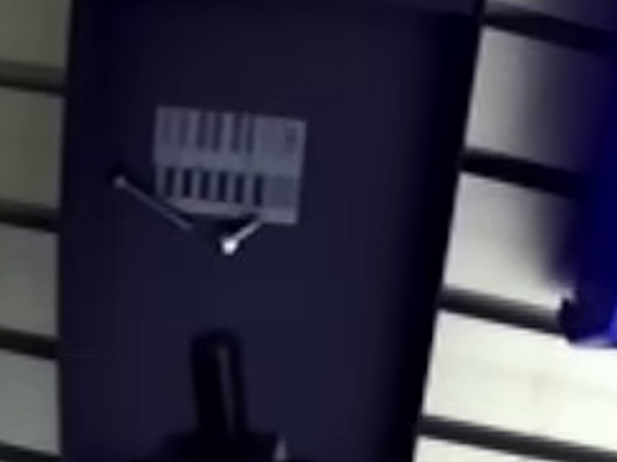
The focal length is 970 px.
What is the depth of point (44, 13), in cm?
29.9
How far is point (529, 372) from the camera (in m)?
0.351
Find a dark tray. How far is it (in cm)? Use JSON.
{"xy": [304, 39], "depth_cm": 29.9}
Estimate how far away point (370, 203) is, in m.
0.320
